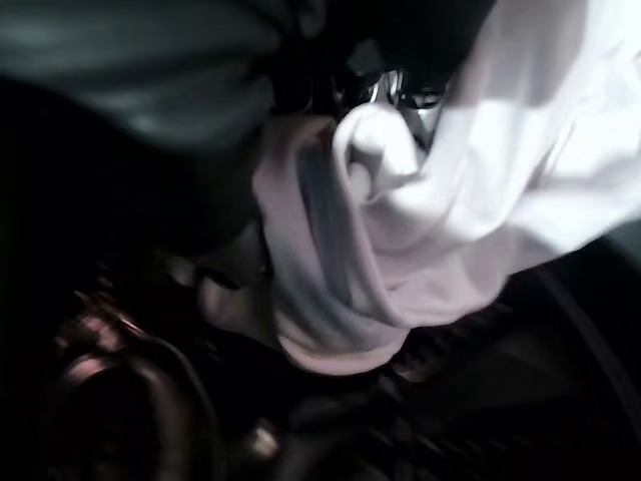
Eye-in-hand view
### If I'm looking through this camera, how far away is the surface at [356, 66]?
2.9 in.

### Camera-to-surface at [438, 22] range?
2.4 in.

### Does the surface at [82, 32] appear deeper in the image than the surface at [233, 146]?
No.

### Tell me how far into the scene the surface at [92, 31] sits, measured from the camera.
1.6 in.

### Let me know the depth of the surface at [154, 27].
1.7 in.

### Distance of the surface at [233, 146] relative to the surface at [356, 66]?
1.4 in.

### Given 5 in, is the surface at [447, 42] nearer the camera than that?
Yes.

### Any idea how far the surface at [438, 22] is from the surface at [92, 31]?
2.3 in.

